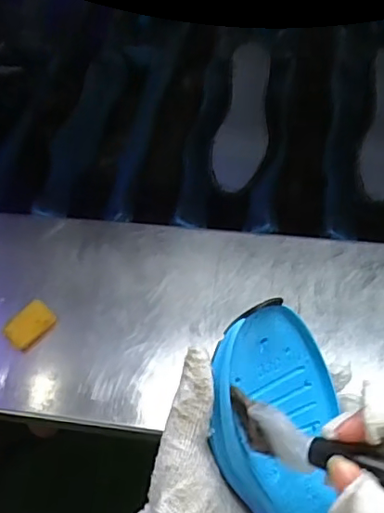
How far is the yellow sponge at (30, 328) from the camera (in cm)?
58.9
